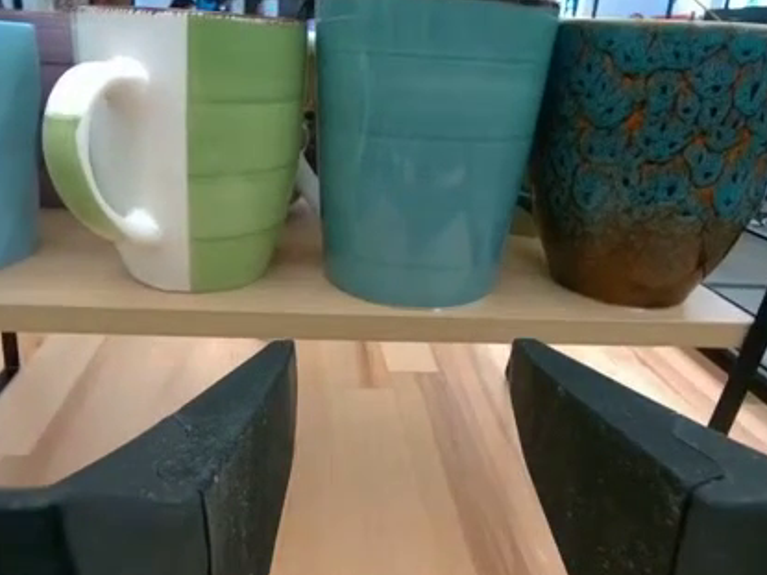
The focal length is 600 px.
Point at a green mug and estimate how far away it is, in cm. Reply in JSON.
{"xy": [170, 119], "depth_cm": 20.4}
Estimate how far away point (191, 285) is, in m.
0.239
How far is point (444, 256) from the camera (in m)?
0.238
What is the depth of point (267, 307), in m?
0.237
